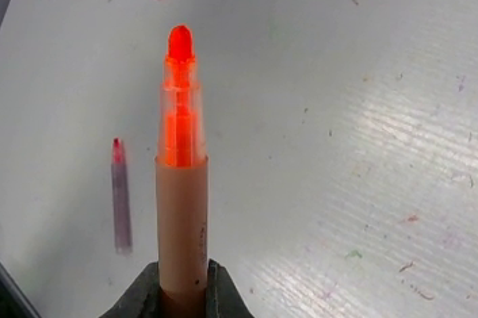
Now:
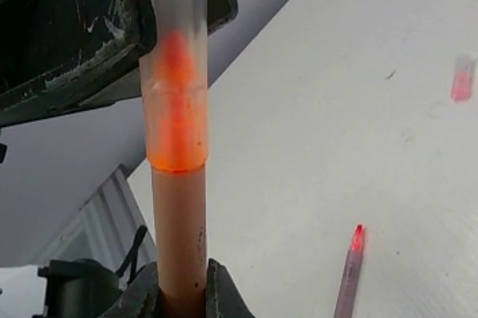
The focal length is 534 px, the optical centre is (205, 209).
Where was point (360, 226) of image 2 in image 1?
[117, 140]
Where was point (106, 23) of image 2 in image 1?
moved
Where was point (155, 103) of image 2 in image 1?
moved
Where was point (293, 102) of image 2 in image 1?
[47, 54]
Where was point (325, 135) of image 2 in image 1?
[76, 72]
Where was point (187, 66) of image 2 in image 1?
moved
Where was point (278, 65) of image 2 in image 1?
[29, 26]
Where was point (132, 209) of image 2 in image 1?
out of view
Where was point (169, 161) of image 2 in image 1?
moved
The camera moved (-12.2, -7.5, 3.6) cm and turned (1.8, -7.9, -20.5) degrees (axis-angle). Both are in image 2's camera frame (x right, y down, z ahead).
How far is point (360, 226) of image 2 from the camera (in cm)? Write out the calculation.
Same point in image 1: (117, 140)
Lens distortion: small
Corrected for the turn = (117, 140) rotated by (-1.8, 7.9, 20.5) degrees = (216, 144)
Disparity in x = 216 - 360 = -144 px
Pixels from centre = 216 - 205 = 11 px
Depth = (focal length · move right - pixels from centre · move ahead) / disparity = (534 · (-12.2) - 11 · 3.6) / (-144) = (-6514.8 - 39.6) / (-144) = -6554.4 / (-144) = 45.5 cm
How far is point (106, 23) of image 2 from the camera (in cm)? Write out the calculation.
Same point in image 1: it moved, so can't triangulate
Depth ≈ 9.4 cm
